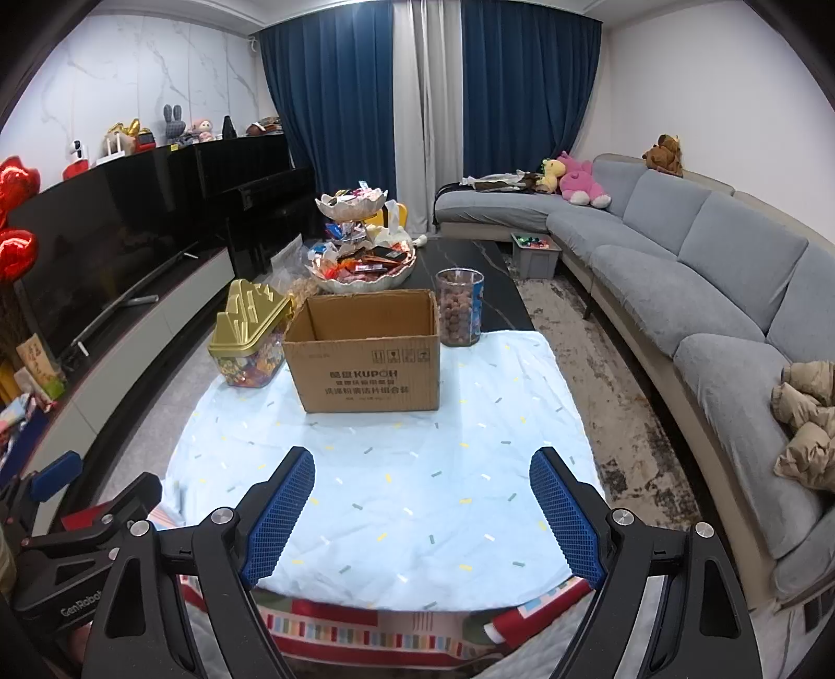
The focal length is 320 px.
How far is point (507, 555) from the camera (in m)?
0.33
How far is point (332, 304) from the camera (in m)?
0.56
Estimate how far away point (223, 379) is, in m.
0.61
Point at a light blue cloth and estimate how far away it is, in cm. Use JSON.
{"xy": [450, 529], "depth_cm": 36.6}
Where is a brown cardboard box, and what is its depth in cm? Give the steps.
Position in the image: (366, 352)
Opposite edges: (285, 353), (439, 349)
Span in the image = sqrt((439 - 285)^2 + (353 - 349)^2) = 154 px
True span: about 22.8 cm
Distance from the camera = focal length * true span / span in the image = 320 * 22.8 / 154 = 47.4 cm
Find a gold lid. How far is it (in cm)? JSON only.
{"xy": [253, 305], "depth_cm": 57.3}
